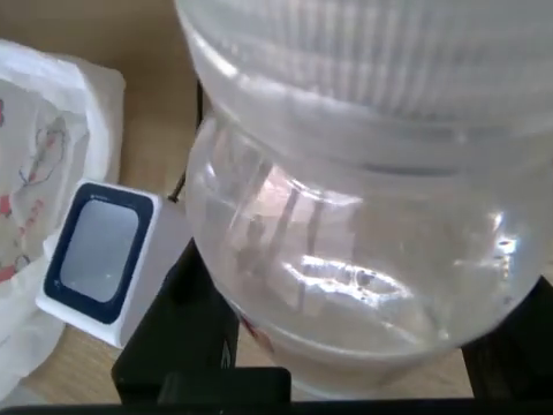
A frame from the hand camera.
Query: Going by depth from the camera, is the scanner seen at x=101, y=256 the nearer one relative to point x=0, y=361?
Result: Yes.
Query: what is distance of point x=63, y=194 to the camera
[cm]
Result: I'd say 41.3 centimeters.
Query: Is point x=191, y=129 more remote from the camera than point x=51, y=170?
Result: No.
